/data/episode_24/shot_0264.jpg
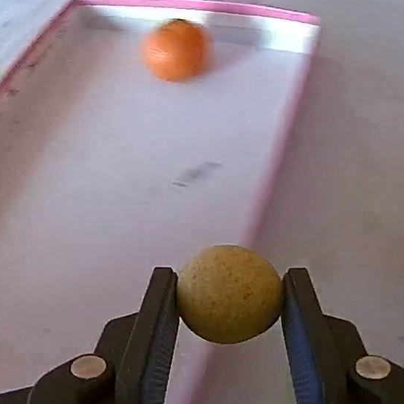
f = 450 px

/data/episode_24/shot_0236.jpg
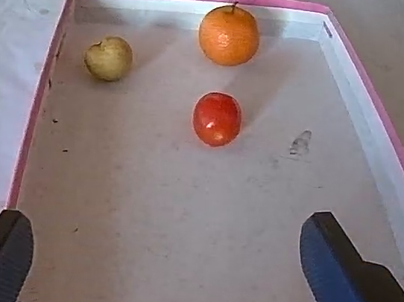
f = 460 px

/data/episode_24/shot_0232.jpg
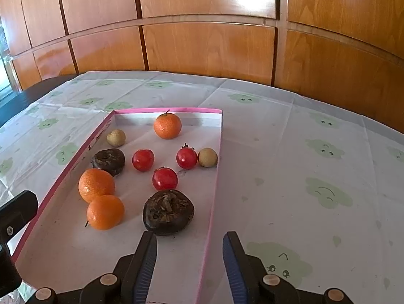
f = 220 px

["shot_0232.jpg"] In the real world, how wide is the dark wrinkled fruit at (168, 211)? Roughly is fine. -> 5 cm
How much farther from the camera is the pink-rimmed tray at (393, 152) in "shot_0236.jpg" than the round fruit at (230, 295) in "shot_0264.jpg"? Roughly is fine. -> 11 cm
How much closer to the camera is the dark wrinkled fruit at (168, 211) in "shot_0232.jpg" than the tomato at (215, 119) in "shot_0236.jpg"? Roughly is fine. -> 3 cm
